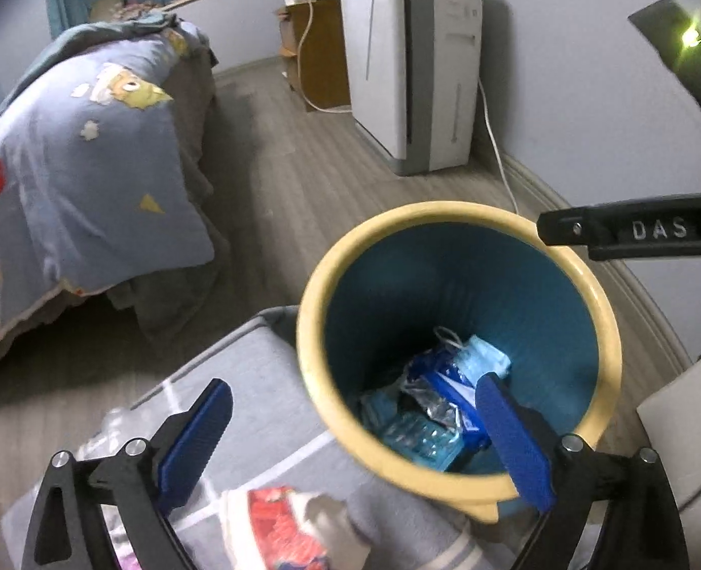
Question: How far away does the point at (359, 263) sit from the point where this was shot?
Answer: Maybe 26.7 cm.

Question: Let me know whether the point at (290, 555) is farther from the camera than 7 cm. (yes/no)
Answer: Yes

Question: whether the red-and-white printed packet near (294, 547) is farther from the viewer than the grey checked cloth near (264, 365)
(yes/no)
Answer: No

Question: Which of the two, the point at (288, 90) or the point at (349, 526), is further from the camera?
Answer: The point at (288, 90) is further.

Question: Quick one: depth of the point at (422, 500)?
Answer: The point at (422, 500) sits about 16.2 cm away.

Question: How much further from the camera does the point at (551, 312) appear to be than the point at (476, 508)?
Answer: The gap is 13.3 cm.

